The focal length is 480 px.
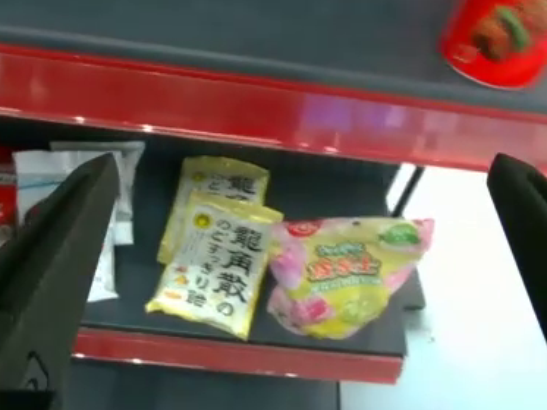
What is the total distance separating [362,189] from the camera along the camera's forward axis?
30.82 inches

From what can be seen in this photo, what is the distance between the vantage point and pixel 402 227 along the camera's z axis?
50.2cm

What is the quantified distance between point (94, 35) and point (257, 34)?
9.4 centimetres

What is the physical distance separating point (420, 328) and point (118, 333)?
2.937 ft

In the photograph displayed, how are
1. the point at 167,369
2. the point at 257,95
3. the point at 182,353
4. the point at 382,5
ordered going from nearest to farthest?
the point at 257,95
the point at 382,5
the point at 182,353
the point at 167,369

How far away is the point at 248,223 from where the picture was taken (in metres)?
0.687

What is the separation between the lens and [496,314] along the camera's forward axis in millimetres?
1335

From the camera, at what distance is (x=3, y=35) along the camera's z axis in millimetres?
263

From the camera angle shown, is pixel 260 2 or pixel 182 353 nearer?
pixel 260 2

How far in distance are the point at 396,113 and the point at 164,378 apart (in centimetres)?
82.1

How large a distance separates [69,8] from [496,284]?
1.370 metres

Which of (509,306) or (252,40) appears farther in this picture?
(509,306)

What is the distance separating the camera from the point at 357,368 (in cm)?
63.8

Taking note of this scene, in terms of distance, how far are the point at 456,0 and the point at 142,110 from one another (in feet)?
0.792

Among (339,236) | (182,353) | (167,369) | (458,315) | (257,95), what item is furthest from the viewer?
(458,315)

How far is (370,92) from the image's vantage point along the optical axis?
27.6cm

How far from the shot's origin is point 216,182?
728 mm

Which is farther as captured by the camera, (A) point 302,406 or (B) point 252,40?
(A) point 302,406

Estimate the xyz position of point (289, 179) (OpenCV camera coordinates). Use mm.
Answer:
(27, -41, 773)

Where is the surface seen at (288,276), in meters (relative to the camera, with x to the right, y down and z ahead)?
(0.017, 0.078, 0.541)

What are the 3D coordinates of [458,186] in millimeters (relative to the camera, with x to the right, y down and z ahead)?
(586, -59, 1542)

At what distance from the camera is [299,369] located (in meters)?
0.635

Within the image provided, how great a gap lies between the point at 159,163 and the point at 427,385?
87.3 cm
